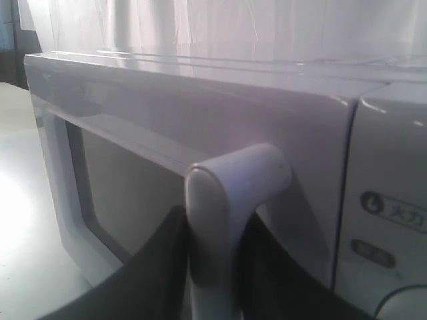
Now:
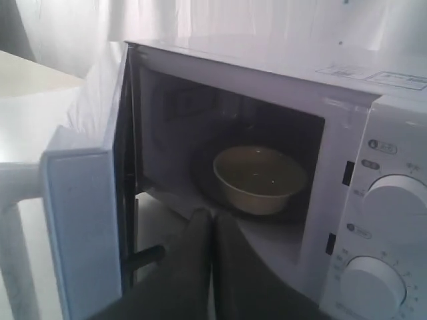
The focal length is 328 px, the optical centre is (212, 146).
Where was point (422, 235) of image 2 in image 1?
out of view
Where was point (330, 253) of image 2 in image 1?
out of view
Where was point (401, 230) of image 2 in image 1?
out of view
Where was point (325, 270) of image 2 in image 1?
out of view
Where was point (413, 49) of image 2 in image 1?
out of view
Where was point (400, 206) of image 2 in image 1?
out of view
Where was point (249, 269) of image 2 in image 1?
on the gripper
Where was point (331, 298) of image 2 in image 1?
out of view
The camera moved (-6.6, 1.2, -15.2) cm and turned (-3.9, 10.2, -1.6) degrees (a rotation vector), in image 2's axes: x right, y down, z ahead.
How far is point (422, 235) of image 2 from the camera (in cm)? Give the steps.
Same point in image 1: out of view, so can't triangulate
Depth ≈ 22.2 cm
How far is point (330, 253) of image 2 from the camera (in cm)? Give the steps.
Same point in image 1: out of view, so can't triangulate
Depth ≈ 29.9 cm
